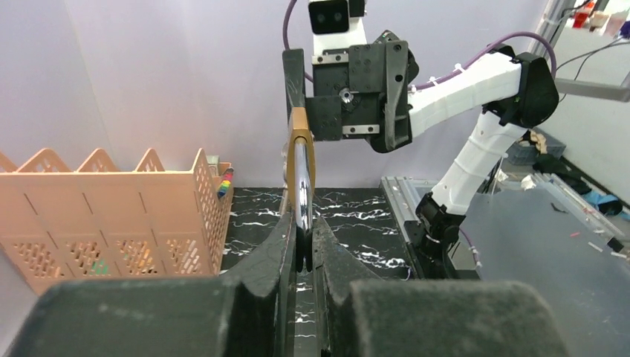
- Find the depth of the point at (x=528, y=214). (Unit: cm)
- Roughly 85.9 cm
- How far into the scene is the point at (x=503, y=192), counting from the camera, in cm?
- Roughly 93.4 cm
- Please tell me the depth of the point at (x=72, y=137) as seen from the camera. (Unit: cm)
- Roughly 69.4 cm
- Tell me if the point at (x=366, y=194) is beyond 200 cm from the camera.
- No
